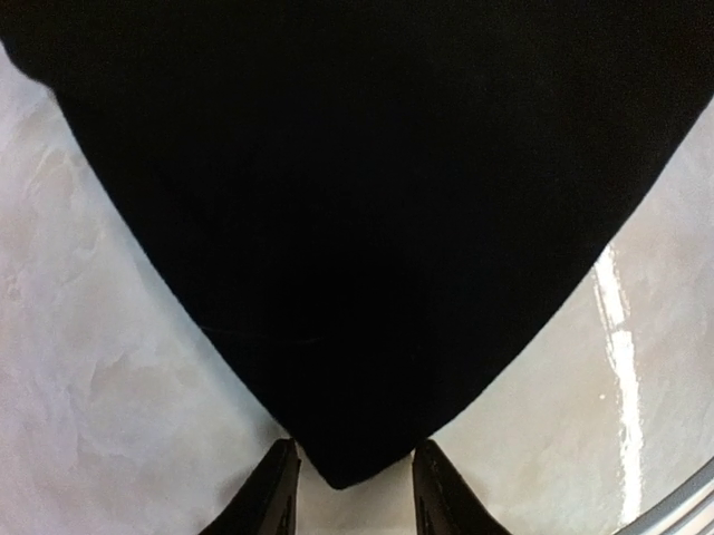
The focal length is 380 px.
The camera is separated from the spot at 201,505 by 3.8 inches.
The depth at the spot at 243,310 is 3.5 inches.
The spot at 191,284 and the spot at 412,321 sit about 2.2 inches from each other.
The photo places the spot at 412,321 at a depth of 3.6 inches.
From the look of it, the spot at 436,192 is 3.6 inches from the camera.
The z-distance from the camera to the spot at 637,319 is 3.9 inches.
The depth at the spot at 625,190 is 3.7 inches.
The range from the camera to the spot at 191,284 is 3.4 inches.
